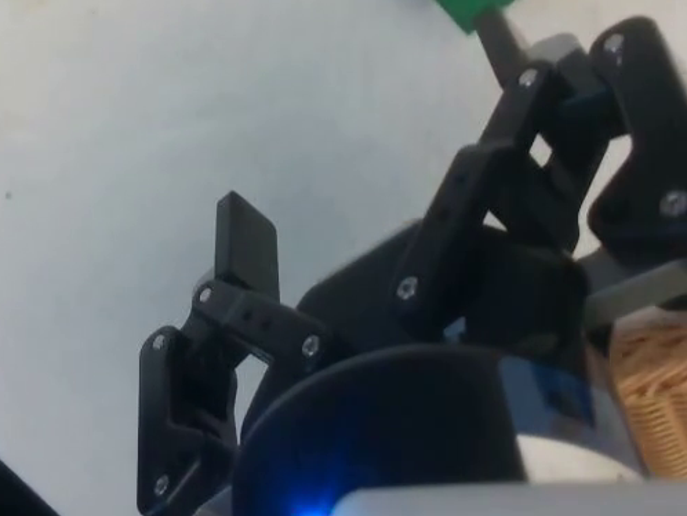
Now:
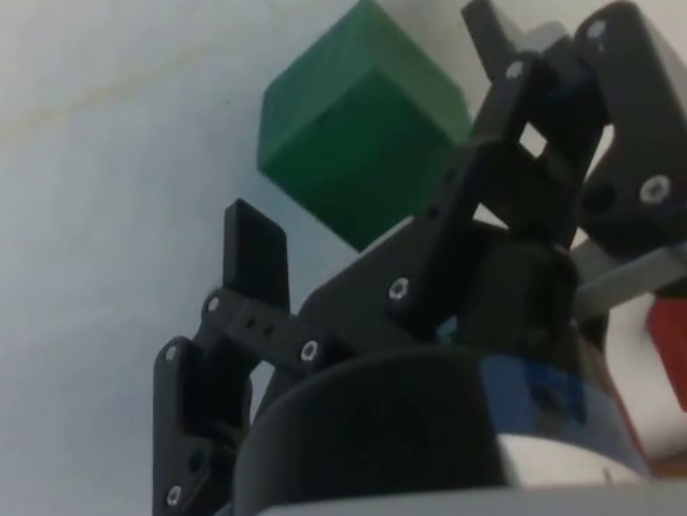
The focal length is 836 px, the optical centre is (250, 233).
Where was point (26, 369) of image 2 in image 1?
[142, 181]
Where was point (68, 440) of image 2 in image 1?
[170, 259]
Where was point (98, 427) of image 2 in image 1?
[198, 246]
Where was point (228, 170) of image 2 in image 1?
out of view
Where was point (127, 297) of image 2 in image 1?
[239, 111]
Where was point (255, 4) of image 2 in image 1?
out of view
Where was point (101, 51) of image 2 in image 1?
out of view
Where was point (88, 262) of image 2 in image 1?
[209, 73]
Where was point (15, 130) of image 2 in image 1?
out of view
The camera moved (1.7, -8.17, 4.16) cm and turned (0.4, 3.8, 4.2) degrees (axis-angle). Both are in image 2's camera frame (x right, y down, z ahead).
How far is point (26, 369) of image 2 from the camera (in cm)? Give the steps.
Match in image 1: (142, 181)
Lens distortion: small
Corrected for the turn = (142, 181) rotated by (-0.4, -3.8, -4.2) degrees = (82, 196)
Disparity in y = 196 - 369 = -173 px
Pixels from centre = 196 - 233 = -37 px
Depth = (focal length * move down - pixels from centre * move ahead) / disparity = (836 * (-8.17) - (-37) * 4.16) / (-173) = (-6830.12 - (-153.92)) / (-173) = -6676.2 / (-173) = 38.6 cm
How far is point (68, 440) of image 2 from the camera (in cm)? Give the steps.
Match in image 1: (170, 259)
Lens distortion: small
Corrected for the turn = (170, 259) rotated by (-0.4, -3.8, -4.2) degrees = (116, 273)
Disparity in y = 273 - 440 = -167 px
Pixels from centre = 273 - 233 = 40 px
Depth = (focal length * move down - pixels from centre * move ahead) / disparity = (836 * (-8.17) - 40 * 4.16) / (-167) = (-6830.12 - 166.4) / (-167) = -6996.52 / (-167) = 41.9 cm
